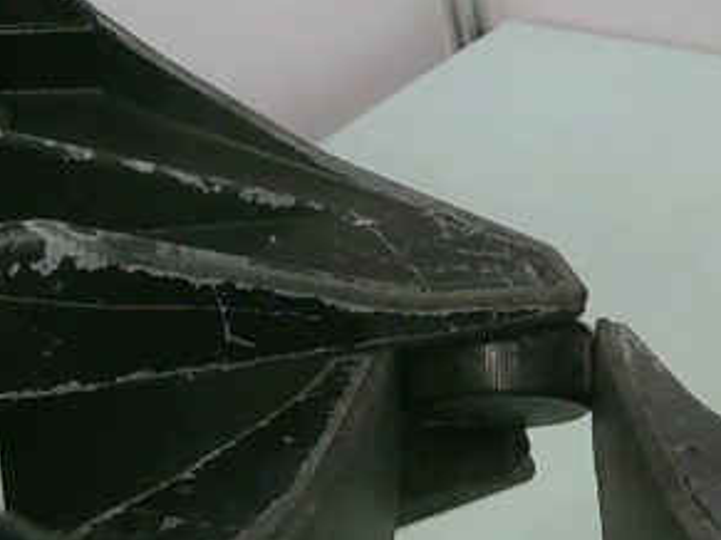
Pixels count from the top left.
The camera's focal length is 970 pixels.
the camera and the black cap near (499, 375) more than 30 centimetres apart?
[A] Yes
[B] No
[B] No
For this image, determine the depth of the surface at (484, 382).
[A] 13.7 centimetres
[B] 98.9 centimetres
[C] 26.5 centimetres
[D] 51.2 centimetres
[A] 13.7 centimetres
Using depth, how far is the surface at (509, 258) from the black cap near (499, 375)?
1.7 centimetres
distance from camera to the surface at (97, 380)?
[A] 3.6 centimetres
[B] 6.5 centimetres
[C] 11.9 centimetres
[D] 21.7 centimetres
[C] 11.9 centimetres
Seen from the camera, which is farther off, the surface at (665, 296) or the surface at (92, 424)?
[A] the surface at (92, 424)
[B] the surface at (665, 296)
[B] the surface at (665, 296)
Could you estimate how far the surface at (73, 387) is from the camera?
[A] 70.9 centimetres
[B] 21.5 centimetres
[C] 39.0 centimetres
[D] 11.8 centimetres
[D] 11.8 centimetres
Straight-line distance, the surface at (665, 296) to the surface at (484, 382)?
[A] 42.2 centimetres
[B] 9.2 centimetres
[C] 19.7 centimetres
[A] 42.2 centimetres
